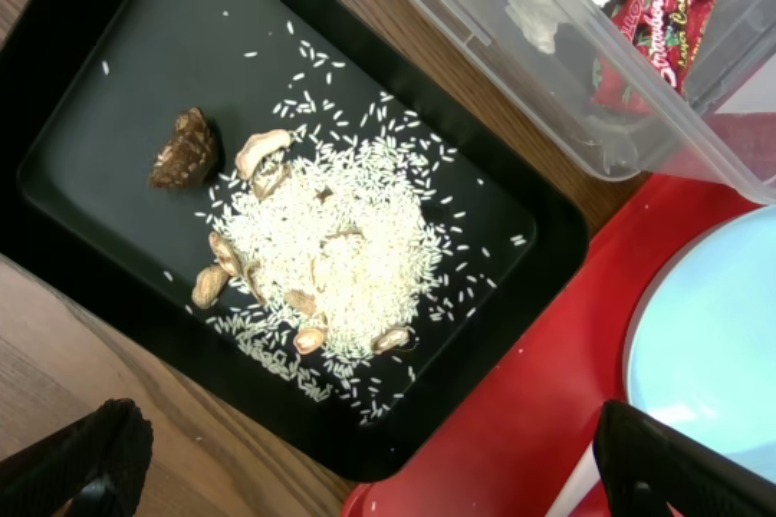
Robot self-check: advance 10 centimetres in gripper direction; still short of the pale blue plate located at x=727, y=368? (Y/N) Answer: Y.
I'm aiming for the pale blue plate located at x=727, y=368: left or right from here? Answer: Right, I think.
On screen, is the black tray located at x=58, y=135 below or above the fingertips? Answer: In the image, the black tray located at x=58, y=135 is above the fingertips.
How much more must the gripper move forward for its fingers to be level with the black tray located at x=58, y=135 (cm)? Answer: 17.7 centimetres more.
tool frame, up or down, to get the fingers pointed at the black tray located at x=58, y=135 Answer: Move the gripper up.
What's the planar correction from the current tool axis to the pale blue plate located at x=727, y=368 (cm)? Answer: Move 22.2 centimetres right and 11.5 centimetres down.
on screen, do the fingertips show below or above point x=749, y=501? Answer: The fingertips appear above point x=749, y=501 in the photo.
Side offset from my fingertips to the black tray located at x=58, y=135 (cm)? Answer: I'd say 16.6 centimetres left.
